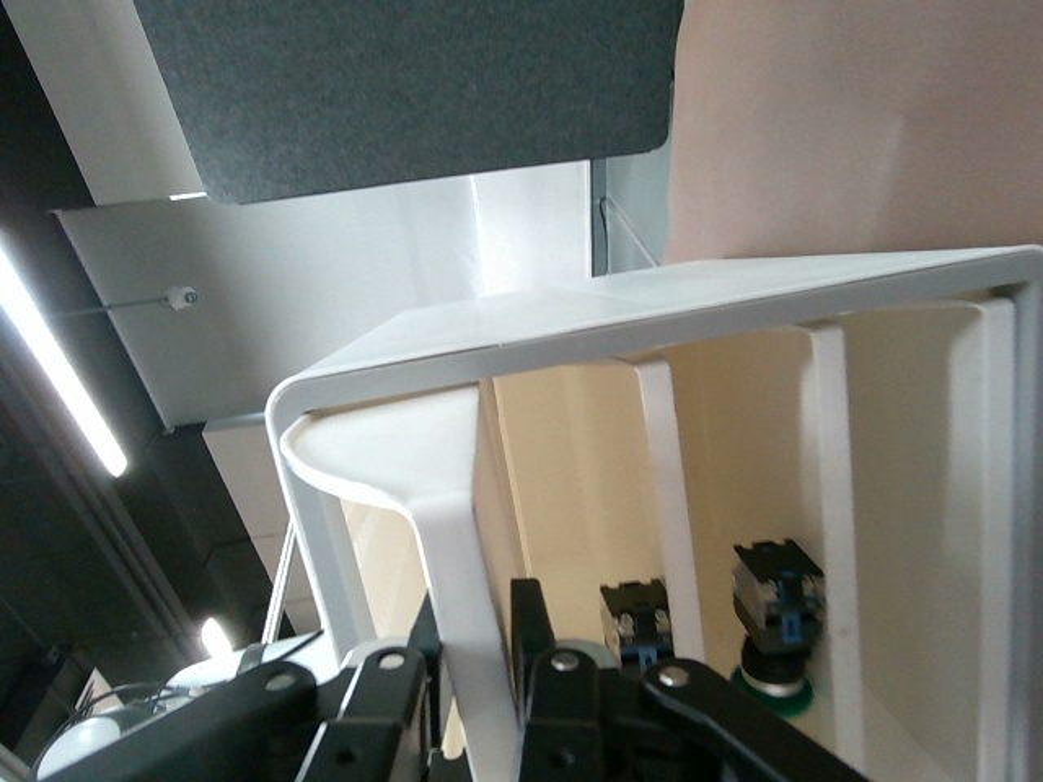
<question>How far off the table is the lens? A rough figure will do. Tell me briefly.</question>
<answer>The camera is at 22 centimeters.</answer>
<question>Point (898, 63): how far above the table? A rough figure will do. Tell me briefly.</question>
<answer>It's 0 centimeters up.</answer>
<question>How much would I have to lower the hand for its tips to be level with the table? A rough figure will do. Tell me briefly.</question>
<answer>I'd estimate 23 centimeters.</answer>
